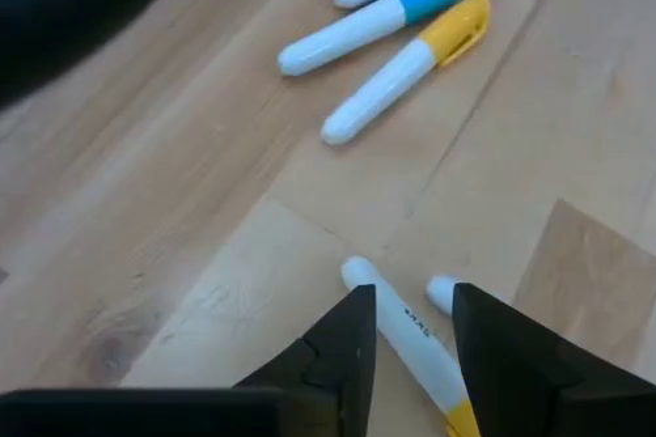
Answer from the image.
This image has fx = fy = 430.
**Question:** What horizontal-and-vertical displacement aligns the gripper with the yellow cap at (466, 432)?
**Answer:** 1.4 cm to the right and 3.6 cm down should do it.

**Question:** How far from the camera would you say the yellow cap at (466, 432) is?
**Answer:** Around 11.5 cm.

